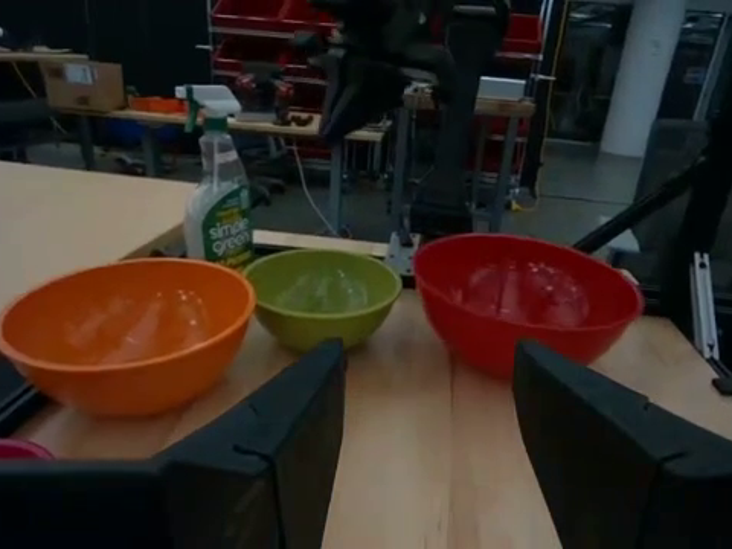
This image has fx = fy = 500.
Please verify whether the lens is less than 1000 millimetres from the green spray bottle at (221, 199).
Yep
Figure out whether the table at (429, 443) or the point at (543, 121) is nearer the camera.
The table at (429, 443)
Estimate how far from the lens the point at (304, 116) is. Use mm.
Approx. 2892 millimetres
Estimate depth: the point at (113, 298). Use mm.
Approx. 545 millimetres
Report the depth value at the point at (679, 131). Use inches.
Approx. 62.9 inches
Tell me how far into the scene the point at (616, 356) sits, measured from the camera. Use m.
Approx. 0.608 metres
